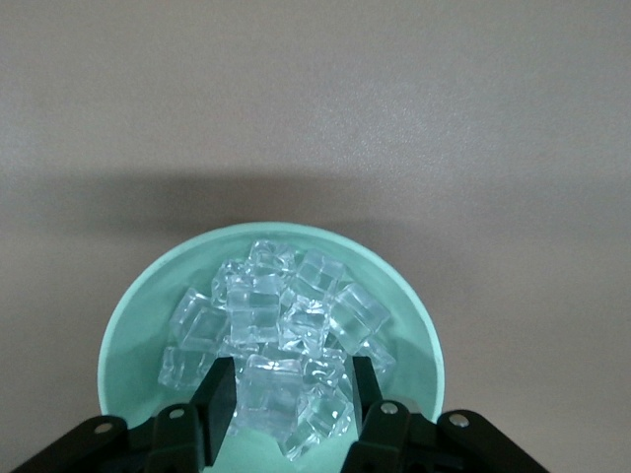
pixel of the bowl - (128, 336)
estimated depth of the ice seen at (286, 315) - 167 mm
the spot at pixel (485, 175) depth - 185 mm
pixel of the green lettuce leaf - can't see any green lettuce leaf
